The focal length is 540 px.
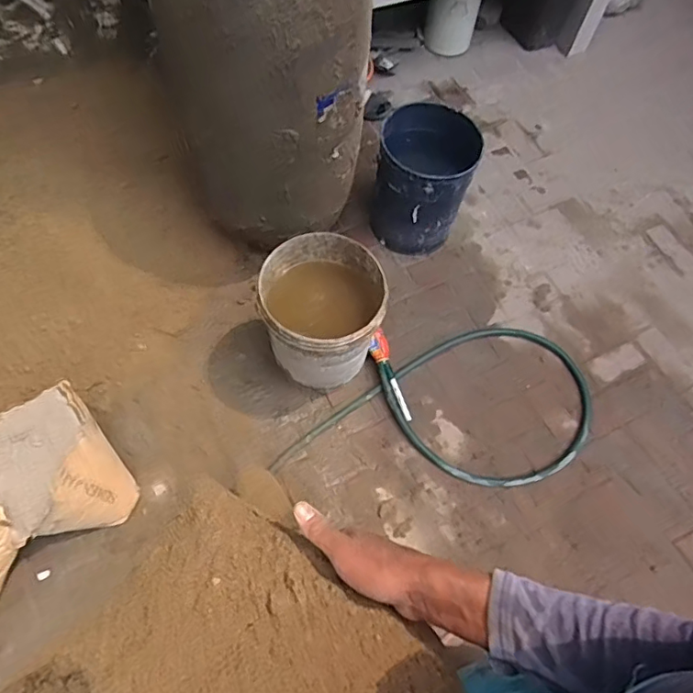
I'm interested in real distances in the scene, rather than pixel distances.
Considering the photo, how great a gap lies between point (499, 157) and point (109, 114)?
1.52 meters

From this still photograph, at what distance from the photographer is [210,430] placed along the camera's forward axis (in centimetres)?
157.9

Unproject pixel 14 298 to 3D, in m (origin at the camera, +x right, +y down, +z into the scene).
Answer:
(-0.944, -0.136, 1.542)

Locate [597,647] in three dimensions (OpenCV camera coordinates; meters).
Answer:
(0.185, 0.222, 0.401)

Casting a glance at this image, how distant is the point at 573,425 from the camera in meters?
1.63

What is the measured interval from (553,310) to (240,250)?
1.08 metres

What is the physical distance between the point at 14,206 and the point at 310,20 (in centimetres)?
96.1

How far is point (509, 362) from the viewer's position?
173.5 cm

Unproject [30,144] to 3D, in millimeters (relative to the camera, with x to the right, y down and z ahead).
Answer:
(-1115, -713, 1915)

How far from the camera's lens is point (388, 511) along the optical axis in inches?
58.20

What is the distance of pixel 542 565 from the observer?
1449mm

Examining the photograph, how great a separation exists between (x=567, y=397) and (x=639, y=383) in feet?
0.84

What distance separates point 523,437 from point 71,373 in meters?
1.34

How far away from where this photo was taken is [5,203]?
4.840 ft

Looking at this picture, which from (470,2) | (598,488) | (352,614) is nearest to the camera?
(352,614)

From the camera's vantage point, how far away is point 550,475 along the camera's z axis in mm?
1563

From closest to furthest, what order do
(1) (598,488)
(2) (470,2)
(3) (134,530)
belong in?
(3) (134,530)
(1) (598,488)
(2) (470,2)

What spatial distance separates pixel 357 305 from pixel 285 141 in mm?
452

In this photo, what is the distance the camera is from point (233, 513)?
0.57 m

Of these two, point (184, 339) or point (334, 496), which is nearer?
point (334, 496)

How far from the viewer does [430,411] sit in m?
1.63

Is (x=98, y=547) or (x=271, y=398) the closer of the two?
(x=98, y=547)

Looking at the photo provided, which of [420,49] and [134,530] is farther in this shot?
[420,49]
